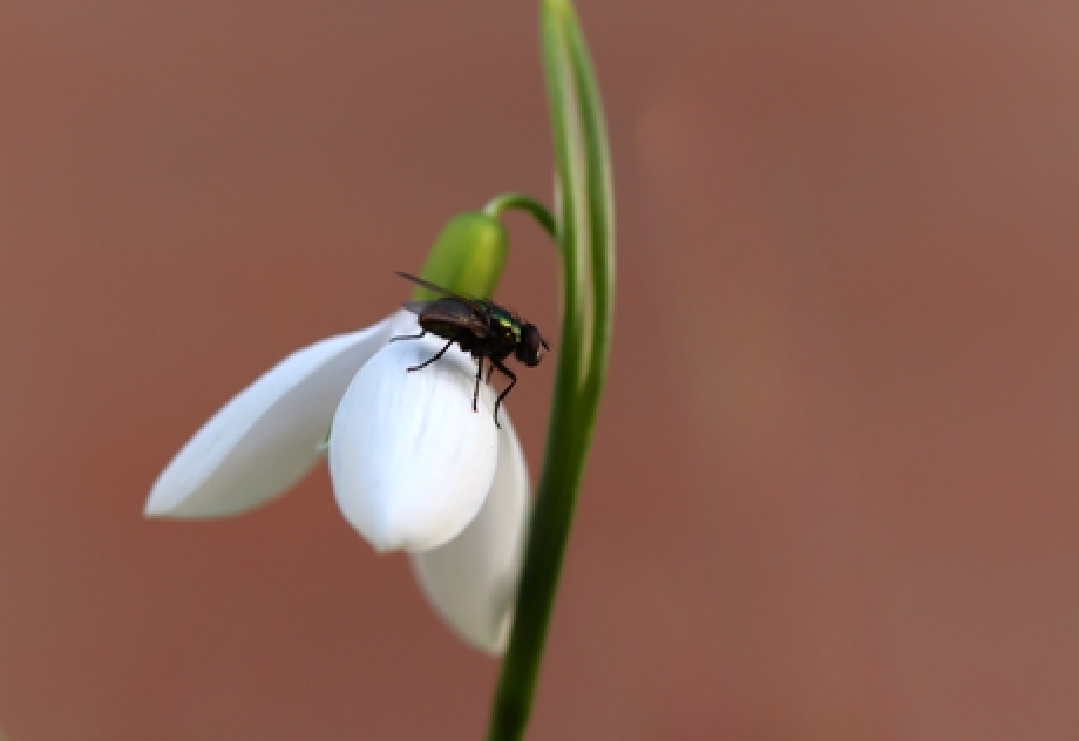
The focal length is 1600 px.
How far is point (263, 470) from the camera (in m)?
0.081
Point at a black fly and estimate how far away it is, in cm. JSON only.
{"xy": [474, 334], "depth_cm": 7.9}
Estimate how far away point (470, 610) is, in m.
0.088
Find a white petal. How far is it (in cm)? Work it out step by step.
Pixel: (266, 432)
Edge pixels: (148, 514), (397, 315)
Size in pixels = sqrt((397 - 148)**2 + (514 - 315)**2) = 319 px
Real size ~ 1.6 cm
Depth = focal length * real size / size in pixels = 1600 * 1.6 / 319 = 8.0 cm
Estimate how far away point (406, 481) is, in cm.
7.0
